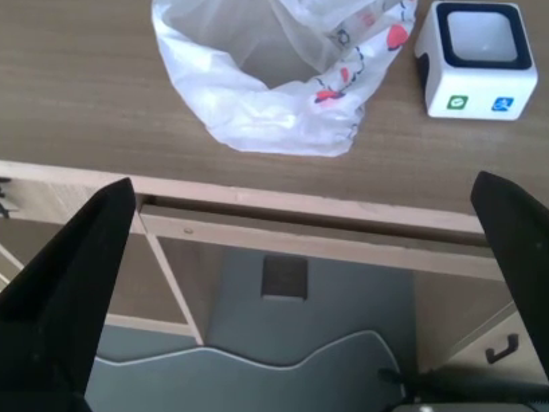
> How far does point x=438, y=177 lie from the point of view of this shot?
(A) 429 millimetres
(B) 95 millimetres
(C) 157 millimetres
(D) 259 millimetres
(A) 429 millimetres
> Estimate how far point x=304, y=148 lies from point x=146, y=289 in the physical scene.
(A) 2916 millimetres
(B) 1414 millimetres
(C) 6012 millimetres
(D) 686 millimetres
(D) 686 millimetres
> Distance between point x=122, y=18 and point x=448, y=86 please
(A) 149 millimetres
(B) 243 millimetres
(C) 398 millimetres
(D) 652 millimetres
(C) 398 millimetres
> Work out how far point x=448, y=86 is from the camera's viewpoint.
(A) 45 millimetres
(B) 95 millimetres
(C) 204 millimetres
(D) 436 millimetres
(D) 436 millimetres
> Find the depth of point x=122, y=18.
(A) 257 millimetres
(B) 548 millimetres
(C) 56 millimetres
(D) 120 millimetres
(B) 548 millimetres
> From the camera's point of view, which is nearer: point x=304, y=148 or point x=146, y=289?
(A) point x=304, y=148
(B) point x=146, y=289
(A) point x=304, y=148
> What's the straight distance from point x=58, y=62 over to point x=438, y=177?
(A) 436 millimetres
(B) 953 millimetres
(A) 436 millimetres
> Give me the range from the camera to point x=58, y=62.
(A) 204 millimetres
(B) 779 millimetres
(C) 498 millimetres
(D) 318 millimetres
(C) 498 millimetres
